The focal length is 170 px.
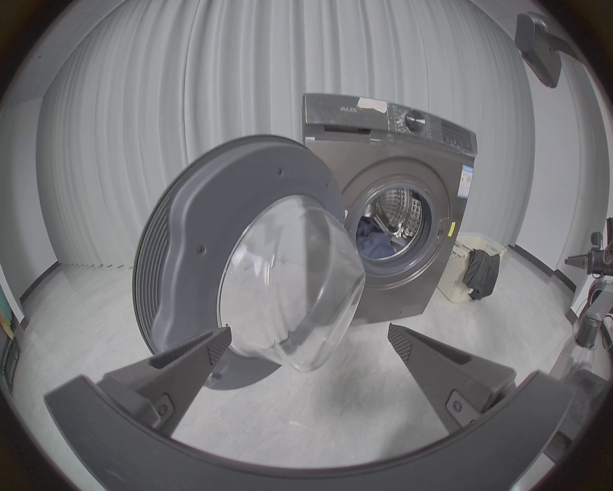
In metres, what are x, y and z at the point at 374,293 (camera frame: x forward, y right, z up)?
(0.597, 0.264, -0.185)

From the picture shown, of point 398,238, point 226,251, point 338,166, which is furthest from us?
point 398,238

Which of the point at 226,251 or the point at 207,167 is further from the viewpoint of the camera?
the point at 226,251

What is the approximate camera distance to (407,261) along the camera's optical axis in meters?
0.551

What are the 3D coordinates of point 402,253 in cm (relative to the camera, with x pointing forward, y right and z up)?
(60.3, 38.6, -3.4)

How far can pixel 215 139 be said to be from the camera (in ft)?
2.424

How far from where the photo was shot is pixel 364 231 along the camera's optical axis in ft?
2.680

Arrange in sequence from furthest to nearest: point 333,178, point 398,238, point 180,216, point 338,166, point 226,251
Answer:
point 398,238
point 338,166
point 333,178
point 226,251
point 180,216

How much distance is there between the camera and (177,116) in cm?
61.4

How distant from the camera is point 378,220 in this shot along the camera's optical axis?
0.784 metres

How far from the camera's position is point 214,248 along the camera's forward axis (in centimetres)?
14.8

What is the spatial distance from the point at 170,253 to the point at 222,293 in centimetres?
7.1

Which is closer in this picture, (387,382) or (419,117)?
(419,117)

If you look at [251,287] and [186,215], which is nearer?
[186,215]

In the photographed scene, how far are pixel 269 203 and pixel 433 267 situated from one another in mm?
673

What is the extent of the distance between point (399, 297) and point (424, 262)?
0.582 ft

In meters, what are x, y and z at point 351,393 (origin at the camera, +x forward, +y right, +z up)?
(0.439, 0.155, -0.509)

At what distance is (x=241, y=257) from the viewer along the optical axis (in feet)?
0.574

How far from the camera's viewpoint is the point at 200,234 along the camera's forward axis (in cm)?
13.2

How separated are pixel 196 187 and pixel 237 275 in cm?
9.9

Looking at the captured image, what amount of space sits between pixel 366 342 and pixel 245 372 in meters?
0.573

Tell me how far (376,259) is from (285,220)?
0.515m

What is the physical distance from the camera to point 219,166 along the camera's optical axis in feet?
0.439
